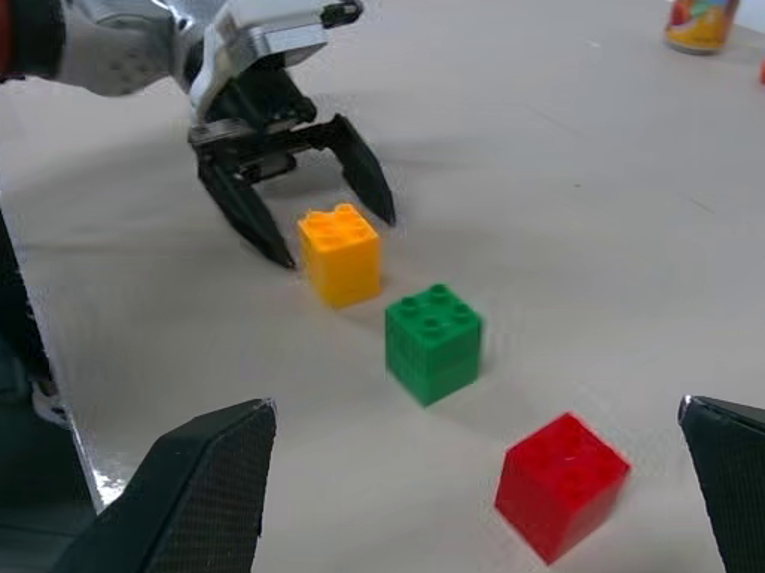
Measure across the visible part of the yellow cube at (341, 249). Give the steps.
Physical size ≈ 4.5 cm
Opposite edges: (332, 212), (354, 302)
Size in the image = √((354 − 332)² + (302 − 212)²) = 93 px
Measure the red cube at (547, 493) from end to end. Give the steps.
Physical size ≈ 4.3 cm
Opposite edges: (515, 526), (600, 441)
Size in the image = √((600 − 515)² + (526 − 441)²) = 120 px
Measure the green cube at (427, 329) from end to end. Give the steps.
Physical size ≈ 4.6 cm
Opposite edges: (411, 296), (457, 389)
Size in the image = √((457 − 411)² + (389 − 296)²) = 104 px
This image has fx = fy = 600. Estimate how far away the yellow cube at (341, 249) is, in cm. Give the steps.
Distance = focal length × physical size / size in the image = 600 × 4.5 / 93 = 29.0 cm
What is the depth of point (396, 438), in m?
0.243
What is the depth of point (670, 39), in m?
0.605
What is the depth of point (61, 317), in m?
0.284
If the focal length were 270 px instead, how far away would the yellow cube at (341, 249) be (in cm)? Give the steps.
Distance = focal length × physical size / size in the image = 270 × 4.5 / 93 = 13.1 cm
